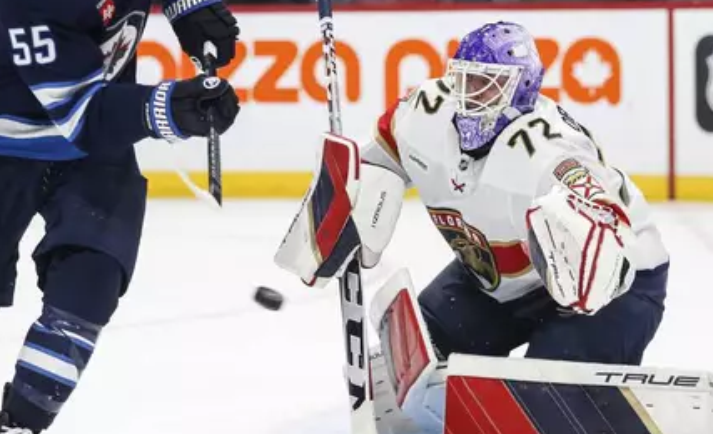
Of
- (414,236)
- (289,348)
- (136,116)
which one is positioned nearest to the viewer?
(136,116)

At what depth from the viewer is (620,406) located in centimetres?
671

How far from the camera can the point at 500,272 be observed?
7.25 m

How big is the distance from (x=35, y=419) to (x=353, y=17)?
8.14 metres

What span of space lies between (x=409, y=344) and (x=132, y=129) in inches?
39.3

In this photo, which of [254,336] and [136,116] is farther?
[254,336]

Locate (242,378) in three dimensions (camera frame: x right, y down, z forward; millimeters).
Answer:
(-263, 373, 8718)

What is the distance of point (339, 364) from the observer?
9013 millimetres

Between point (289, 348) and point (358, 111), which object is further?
point (358, 111)

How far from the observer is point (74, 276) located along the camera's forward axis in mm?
6359

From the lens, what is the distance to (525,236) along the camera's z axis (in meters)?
6.97

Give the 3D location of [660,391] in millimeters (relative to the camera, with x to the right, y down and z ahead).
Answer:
(538, 309, 6665)

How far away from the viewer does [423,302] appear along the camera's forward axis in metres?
7.66

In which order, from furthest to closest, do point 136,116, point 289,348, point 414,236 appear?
point 414,236, point 289,348, point 136,116

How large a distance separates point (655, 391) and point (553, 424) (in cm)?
21

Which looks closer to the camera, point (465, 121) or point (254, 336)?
point (465, 121)

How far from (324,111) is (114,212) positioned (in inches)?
314

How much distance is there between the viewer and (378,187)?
7.07m

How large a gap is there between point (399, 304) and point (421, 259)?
4.79m

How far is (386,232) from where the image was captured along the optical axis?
23.1 feet

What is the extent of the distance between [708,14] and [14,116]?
25.5 feet

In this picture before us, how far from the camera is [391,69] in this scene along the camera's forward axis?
47.2 ft

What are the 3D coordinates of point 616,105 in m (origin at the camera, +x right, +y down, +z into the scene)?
(0.98, -0.42, 14.21)
